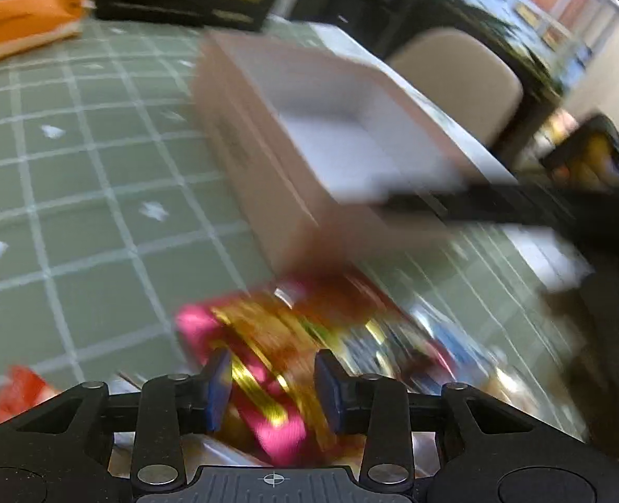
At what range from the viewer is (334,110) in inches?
14.09

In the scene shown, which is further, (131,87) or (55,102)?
(131,87)

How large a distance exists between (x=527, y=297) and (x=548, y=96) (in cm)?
183.5

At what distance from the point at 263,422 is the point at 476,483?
8.9cm

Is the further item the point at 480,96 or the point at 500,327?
the point at 480,96

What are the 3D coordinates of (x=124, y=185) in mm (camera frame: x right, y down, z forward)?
(-99, -37, 192)

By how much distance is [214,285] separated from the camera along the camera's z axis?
0.589 feet

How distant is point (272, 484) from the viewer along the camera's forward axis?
57 millimetres

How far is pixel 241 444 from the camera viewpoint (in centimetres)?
12.5

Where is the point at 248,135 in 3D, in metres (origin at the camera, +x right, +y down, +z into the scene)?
(-0.032, -0.062, 0.201)

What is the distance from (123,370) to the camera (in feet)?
0.441

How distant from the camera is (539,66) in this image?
5.498ft

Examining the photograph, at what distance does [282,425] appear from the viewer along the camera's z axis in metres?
0.129

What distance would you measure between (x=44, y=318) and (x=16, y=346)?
0.057 feet

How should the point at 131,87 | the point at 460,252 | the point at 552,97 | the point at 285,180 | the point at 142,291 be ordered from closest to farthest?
the point at 142,291 → the point at 285,180 → the point at 131,87 → the point at 460,252 → the point at 552,97

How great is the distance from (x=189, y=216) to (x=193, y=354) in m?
0.079

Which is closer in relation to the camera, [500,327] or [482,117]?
[500,327]

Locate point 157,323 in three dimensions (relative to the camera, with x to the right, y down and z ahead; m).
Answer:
(-0.064, 0.030, 0.155)

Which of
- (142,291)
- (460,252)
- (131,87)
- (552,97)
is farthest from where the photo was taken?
(552,97)

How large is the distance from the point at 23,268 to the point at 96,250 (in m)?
0.037

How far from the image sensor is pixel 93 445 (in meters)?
0.063

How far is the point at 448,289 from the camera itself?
263 mm
